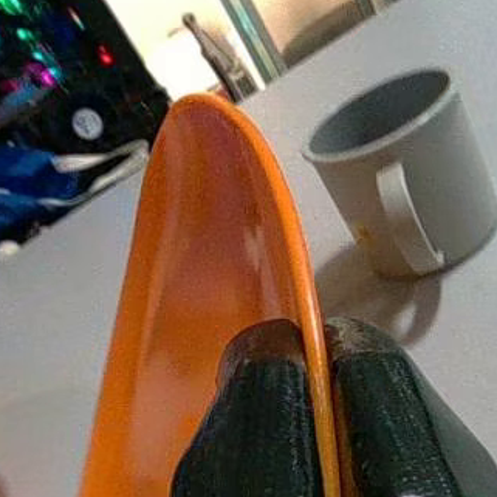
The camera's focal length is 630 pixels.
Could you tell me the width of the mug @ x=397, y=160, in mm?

Something like 73 mm.

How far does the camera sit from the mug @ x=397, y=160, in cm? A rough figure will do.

The mug @ x=397, y=160 sits about 27 cm away.

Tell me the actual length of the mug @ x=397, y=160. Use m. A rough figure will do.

It's 0.10 m long.

